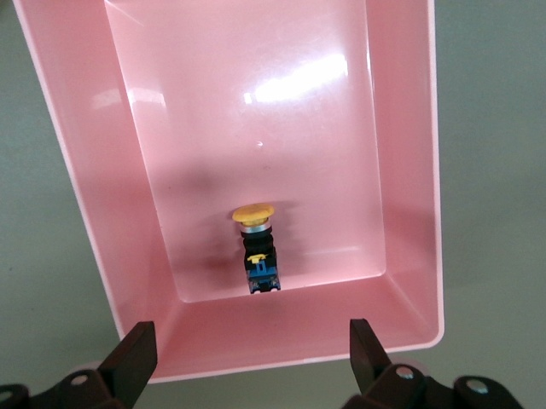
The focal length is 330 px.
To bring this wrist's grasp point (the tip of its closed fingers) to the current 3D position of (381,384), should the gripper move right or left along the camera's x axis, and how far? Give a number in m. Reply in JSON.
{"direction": "right", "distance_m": 0.043}

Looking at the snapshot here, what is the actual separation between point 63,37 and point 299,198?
0.223m

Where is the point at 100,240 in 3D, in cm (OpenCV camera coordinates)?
(-12.7, 2.5, 23.9)

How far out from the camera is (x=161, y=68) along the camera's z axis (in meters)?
0.288

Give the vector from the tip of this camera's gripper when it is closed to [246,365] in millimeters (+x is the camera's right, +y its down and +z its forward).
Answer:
(-11, 67, 95)

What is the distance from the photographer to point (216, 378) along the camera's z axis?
1.232ft

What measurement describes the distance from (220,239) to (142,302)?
91 millimetres

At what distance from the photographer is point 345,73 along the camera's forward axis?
0.947 feet

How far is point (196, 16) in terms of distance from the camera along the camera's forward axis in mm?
276

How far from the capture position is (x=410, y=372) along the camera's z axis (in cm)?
10.2

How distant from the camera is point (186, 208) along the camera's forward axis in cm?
32.3

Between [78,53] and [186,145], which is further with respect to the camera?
[186,145]

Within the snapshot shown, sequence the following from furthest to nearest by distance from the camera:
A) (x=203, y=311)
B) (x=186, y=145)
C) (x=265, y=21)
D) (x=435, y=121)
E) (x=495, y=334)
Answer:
1. (x=495, y=334)
2. (x=203, y=311)
3. (x=186, y=145)
4. (x=265, y=21)
5. (x=435, y=121)

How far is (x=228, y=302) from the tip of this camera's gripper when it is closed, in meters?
0.187

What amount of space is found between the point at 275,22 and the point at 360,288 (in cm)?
25.8

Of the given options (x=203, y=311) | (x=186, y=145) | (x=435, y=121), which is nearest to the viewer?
(x=435, y=121)

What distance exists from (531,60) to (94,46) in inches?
14.50

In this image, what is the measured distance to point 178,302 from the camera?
34.6 centimetres

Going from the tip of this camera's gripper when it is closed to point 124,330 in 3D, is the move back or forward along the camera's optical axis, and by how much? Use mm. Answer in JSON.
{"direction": "forward", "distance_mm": 89}

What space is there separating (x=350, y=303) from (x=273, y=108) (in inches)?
7.66

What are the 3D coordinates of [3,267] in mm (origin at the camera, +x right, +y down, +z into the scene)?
(-280, 64, 338)

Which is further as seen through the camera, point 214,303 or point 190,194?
point 214,303

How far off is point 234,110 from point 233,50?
0.050 metres

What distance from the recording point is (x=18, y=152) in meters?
0.308

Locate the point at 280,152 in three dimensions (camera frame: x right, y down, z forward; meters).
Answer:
(0.005, -0.050, 0.308)

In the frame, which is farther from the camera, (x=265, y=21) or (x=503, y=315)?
(x=503, y=315)

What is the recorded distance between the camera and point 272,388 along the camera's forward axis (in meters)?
0.379
